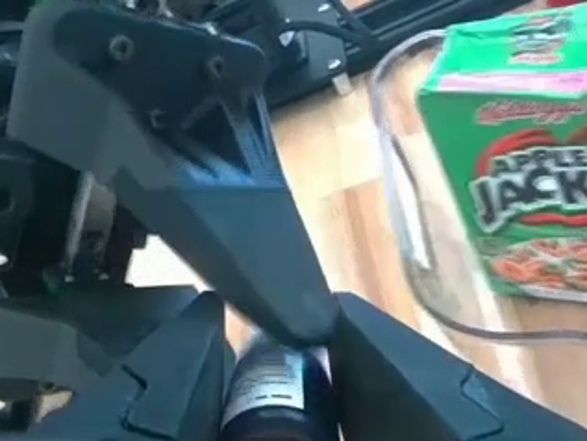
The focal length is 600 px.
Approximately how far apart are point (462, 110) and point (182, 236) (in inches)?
5.61

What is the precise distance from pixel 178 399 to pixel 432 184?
12.41 inches

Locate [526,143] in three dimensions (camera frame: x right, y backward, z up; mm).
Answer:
(81, -219, 27)

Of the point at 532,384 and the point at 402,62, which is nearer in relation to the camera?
the point at 532,384

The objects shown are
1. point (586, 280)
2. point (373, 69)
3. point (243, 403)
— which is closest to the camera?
point (243, 403)

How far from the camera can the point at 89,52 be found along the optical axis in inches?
4.83

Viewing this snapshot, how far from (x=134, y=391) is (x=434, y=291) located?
261mm

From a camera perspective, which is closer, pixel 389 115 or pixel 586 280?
pixel 586 280

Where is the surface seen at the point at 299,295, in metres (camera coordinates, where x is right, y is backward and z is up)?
(0.001, -0.102, -0.013)

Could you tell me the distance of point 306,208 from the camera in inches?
15.77

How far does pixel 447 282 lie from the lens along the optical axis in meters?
0.312

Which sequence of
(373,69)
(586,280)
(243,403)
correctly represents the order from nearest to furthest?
(243,403)
(586,280)
(373,69)

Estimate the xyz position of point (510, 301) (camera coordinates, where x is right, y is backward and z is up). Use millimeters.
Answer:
(99, -290, -37)

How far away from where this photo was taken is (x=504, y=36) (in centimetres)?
22.0

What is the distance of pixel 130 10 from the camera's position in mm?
132

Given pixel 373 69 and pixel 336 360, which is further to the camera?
pixel 373 69

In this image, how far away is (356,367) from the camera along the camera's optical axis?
0.293 feet

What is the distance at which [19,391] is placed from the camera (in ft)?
0.489

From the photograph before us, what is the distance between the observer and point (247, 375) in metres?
0.097

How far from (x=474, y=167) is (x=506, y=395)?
0.576 ft

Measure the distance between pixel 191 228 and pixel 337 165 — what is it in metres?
0.316

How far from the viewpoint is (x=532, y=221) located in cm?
24.3

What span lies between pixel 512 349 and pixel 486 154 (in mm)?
95
